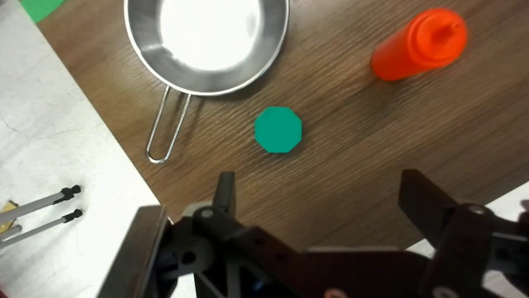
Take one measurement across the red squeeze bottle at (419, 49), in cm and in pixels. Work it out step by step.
Physical span ≈ 3.3 cm
Edge pixels: (411, 20), (426, 71)
Span in the image = √((426 - 411)² + (71 - 20)²) = 53 px
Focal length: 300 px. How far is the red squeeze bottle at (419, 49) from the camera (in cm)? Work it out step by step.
Distance from the camera = focal length · physical span / span in the image = 300 · 3.3 / 53 = 18.7 cm
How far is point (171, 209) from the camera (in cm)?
30.3
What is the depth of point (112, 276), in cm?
8.3
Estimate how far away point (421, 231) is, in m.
0.139
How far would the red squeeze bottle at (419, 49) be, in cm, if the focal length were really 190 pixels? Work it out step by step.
Distance from the camera = focal length · physical span / span in the image = 190 · 3.3 / 53 = 11.8 cm
